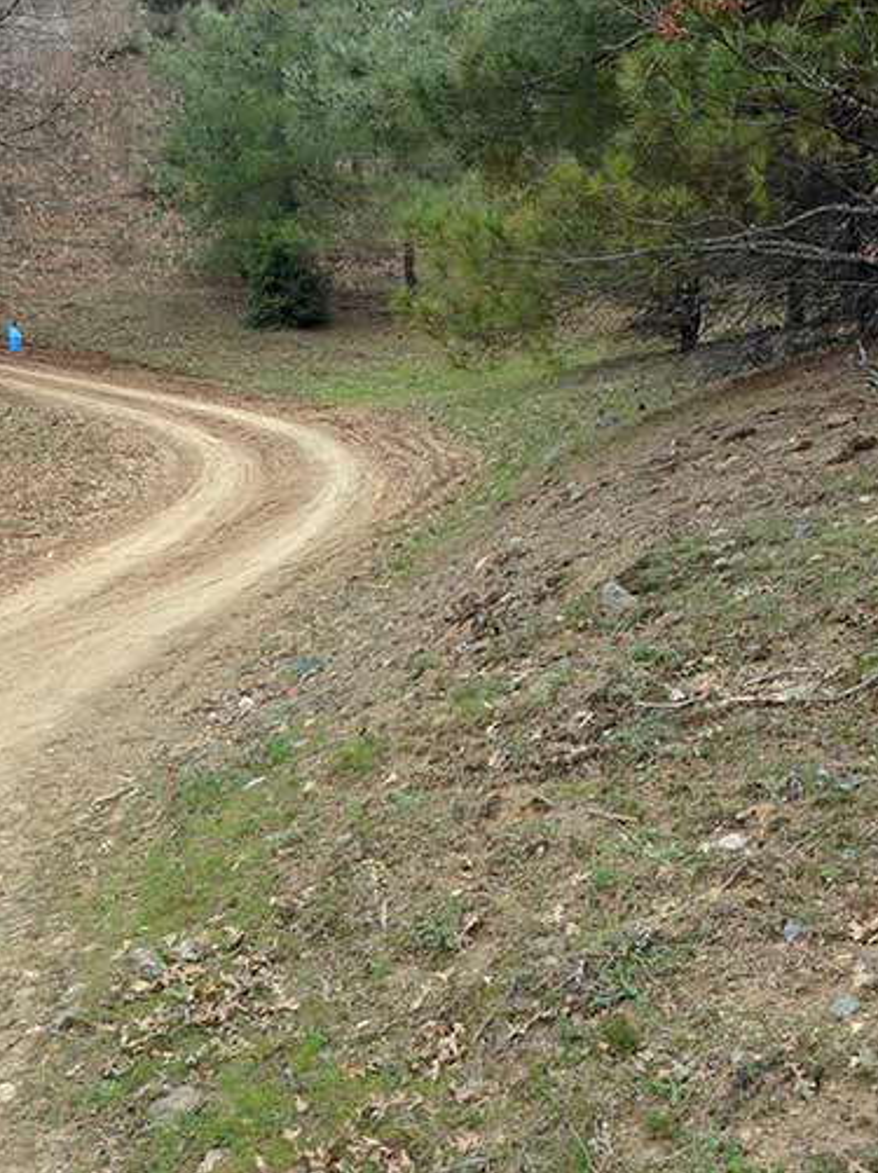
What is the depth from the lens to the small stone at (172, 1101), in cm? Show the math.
Edges: (149, 1120), (201, 1090)
Real size across the line of sight: about 22.8 cm
Size in pixels = sqrt((201 - 149)^2 + (1120 - 1090)^2) = 60 px
Focal length: about 1400 px
Distance from the camera = focal length * real size / size in pixels = 1400 * 22.8 / 60 = 532.0 cm
